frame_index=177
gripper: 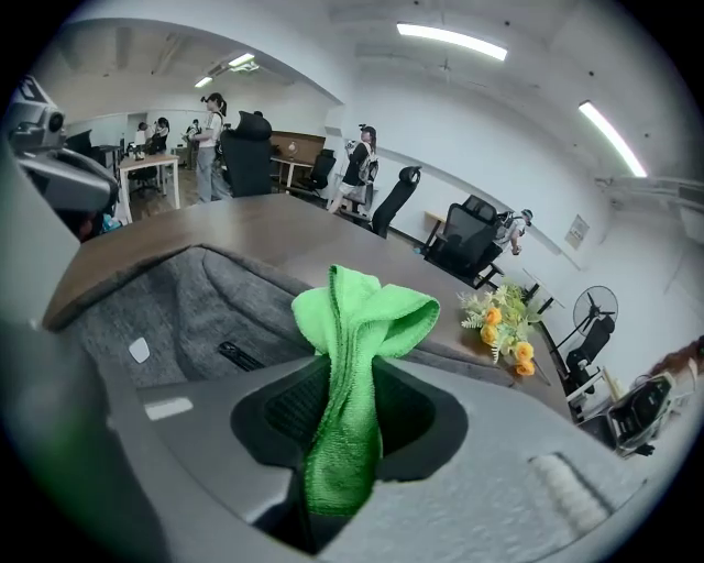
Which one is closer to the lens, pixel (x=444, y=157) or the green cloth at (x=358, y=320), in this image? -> The green cloth at (x=358, y=320).
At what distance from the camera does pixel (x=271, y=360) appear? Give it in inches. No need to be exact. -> 5 in.
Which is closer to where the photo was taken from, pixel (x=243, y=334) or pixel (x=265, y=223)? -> Pixel (x=243, y=334).
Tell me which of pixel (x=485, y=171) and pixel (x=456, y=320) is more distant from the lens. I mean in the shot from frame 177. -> Pixel (x=485, y=171).
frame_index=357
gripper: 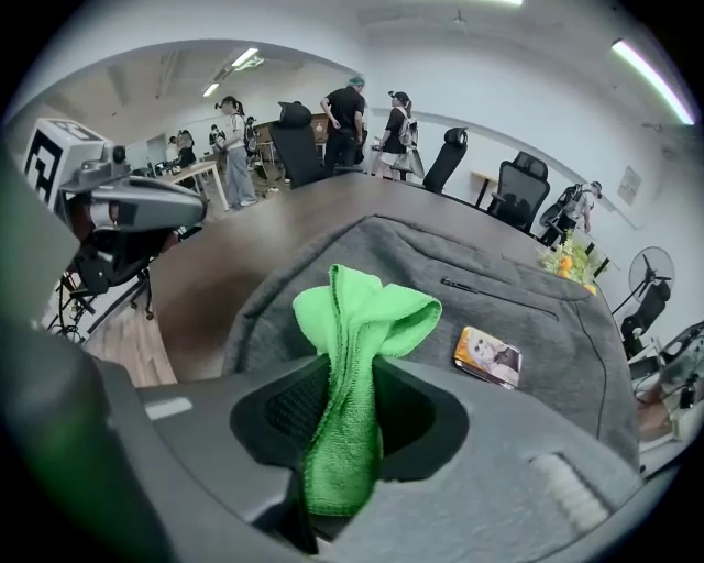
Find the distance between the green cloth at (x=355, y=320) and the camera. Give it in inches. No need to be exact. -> 4 in.
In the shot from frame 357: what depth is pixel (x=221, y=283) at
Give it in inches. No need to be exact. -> 8 in.
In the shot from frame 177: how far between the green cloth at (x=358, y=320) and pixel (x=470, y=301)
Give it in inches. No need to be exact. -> 16 in.
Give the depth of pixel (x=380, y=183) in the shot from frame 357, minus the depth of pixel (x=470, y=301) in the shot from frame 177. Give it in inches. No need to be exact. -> 9 in.
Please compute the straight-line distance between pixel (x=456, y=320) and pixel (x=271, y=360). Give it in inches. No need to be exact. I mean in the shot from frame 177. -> 14 in.
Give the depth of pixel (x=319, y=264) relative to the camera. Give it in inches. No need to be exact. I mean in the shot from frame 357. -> 7 in.
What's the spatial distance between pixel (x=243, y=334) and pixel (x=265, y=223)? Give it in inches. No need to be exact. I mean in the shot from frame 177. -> 14 in.
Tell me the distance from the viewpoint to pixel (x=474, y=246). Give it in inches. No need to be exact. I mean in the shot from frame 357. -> 8 in.
